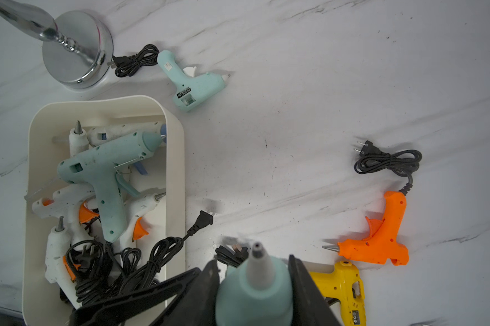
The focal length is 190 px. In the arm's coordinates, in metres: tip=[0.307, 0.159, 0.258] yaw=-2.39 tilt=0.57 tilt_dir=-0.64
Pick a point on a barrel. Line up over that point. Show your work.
Barrel: at (255, 291)
Going straight down, the gripper lands at: (256, 269)
Error right in the image ≈ 0.002 m
Error up in the image ≈ 0.001 m
Image right, in the arm's axes = (cos(yaw), sin(yaw)) = (cos(-2.39), sin(-2.39)) = (-0.731, -0.683)
Image up, in the arm's axes = (-sin(yaw), cos(yaw)) = (0.683, -0.731)
Move = error right × image right + error up × image up = 0.002 × (-0.731, -0.683) + 0.001 × (0.683, -0.731) = (-0.001, -0.002) m
New position = tip + move = (0.307, 0.159) + (-0.001, -0.002) = (0.306, 0.157) m
Length of the move = √((-0.001)² + (-0.002)²) = 0.002 m
Lined up before moving (within 0.02 m)? 0.002 < 0.02, so yes
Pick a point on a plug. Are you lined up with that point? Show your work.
Plug: at (203, 220)
Going straight down, the gripper lands at: (256, 269)
Error right in the image ≈ -0.120 m
Error up in the image ≈ -0.022 m, ignoring height (the point only appears above the landing spot because of the viewpoint)
Image right, in the arm's axes = (cos(yaw), sin(yaw)) = (cos(-2.39), sin(-2.39)) = (-0.731, -0.683)
Image up, in the arm's axes = (-sin(yaw), cos(yaw)) = (0.683, -0.731)
Move = error right × image right + error up × image up = -0.120 × (-0.731, -0.683) + (-0.022) × (0.683, -0.731) = (0.073, 0.098) m
New position = tip + move = (0.307, 0.159) + (0.073, 0.098) = (0.380, 0.257) m
Length of the move = √(0.073² + 0.098²) = 0.122 m
Lined up (within 0.02 m)? 0.122 ≥ 0.02, so no
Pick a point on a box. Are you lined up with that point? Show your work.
Box: at (175, 158)
Going straight down, the gripper lands at: (256, 269)
Error right in the image ≈ -0.155 m
Error up in the image ≈ 0.078 m
Image right, in the arm's axes = (cos(yaw), sin(yaw)) = (cos(-2.39), sin(-2.39)) = (-0.731, -0.683)
Image up, in the arm's axes = (-sin(yaw), cos(yaw)) = (0.683, -0.731)
Move = error right × image right + error up × image up = -0.155 × (-0.731, -0.683) + 0.078 × (0.683, -0.731) = (0.167, 0.049) m
New position = tip + move = (0.307, 0.159) + (0.167, 0.049) = (0.474, 0.208) m
Length of the move = √(0.167² + 0.049²) = 0.174 m
Lined up (within 0.02 m)? 0.174 ≥ 0.02, so no
